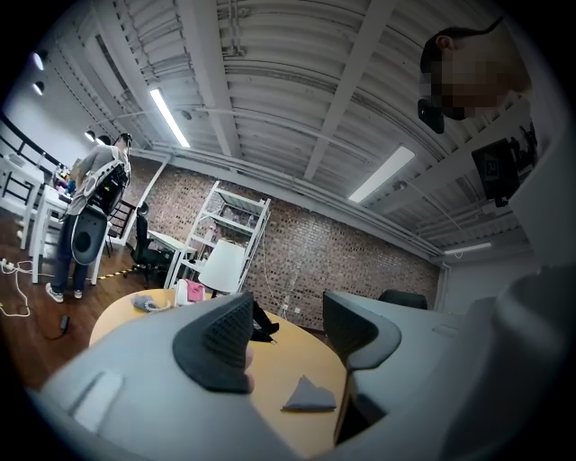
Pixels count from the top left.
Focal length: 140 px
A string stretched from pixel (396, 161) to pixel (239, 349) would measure 1.7 m.
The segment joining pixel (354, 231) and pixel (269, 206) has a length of 1.9 m.
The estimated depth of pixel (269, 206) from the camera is 2.8 m.
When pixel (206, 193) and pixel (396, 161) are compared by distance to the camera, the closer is pixel (396, 161).
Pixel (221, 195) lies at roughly 2.3 m from the camera.
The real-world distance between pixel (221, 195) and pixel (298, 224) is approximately 1.6 m.
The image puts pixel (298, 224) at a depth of 2.7 m.
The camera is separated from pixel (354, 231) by 2.8 m.
